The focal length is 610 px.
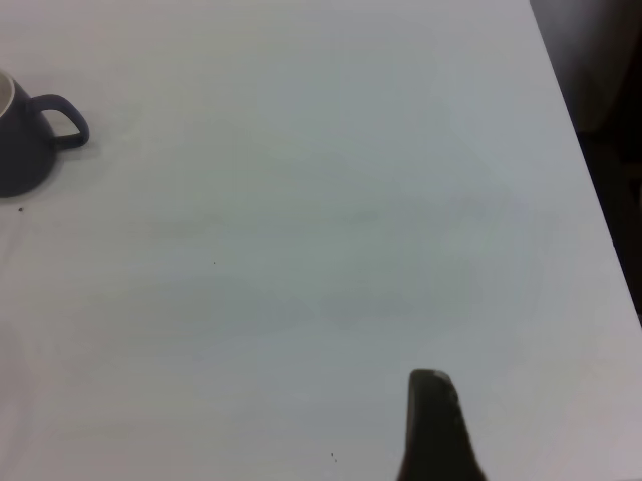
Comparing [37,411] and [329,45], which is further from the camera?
[329,45]

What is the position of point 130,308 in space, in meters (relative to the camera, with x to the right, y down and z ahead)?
(-0.153, 0.052, 0.508)

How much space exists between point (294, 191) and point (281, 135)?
0.221 ft

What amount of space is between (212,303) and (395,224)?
6.86 inches

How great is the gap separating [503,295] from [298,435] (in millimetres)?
202

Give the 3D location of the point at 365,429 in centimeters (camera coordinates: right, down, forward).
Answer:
(3.7, 13.7, 45.6)

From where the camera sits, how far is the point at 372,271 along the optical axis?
520 mm

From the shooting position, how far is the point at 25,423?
1.523 ft

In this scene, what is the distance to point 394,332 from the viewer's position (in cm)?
49.3

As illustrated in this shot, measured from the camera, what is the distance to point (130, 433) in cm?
45.9

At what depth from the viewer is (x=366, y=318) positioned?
49.9cm

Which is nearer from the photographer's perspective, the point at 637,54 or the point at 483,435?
the point at 483,435

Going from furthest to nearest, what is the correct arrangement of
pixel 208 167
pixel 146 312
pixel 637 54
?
pixel 637 54
pixel 208 167
pixel 146 312

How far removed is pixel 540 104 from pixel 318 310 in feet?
1.010

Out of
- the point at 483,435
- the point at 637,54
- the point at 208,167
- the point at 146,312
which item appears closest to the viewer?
the point at 483,435

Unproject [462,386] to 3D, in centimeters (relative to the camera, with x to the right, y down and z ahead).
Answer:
(11.3, 10.8, 47.1)

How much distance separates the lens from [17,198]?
1.851 feet

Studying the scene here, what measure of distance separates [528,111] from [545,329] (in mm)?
227

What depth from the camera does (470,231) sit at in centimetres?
53.6

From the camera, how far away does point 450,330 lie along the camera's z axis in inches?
19.40

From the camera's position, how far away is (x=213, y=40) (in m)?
0.658

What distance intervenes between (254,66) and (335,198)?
0.608ft

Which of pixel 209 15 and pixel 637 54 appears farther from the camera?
pixel 637 54
